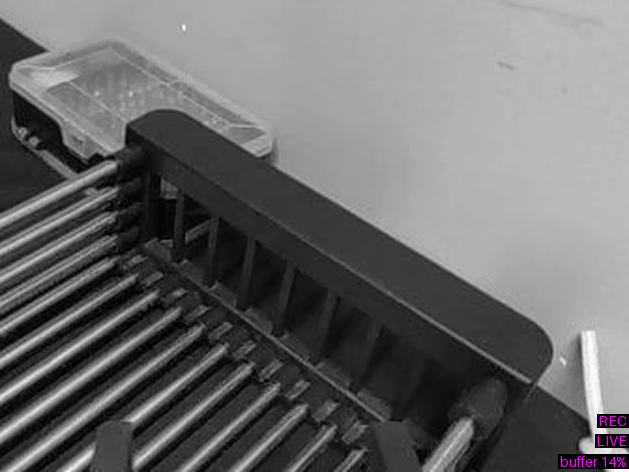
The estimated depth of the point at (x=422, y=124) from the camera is 37.8 cm.
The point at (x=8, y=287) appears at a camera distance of 32.9 cm.
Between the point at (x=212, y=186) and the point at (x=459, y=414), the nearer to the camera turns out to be the point at (x=459, y=414).
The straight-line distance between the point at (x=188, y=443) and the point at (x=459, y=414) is 11.9 cm.
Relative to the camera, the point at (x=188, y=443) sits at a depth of 31.6 cm.
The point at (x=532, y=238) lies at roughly 36.5 cm from the camera.
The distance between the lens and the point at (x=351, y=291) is 30.4 cm.
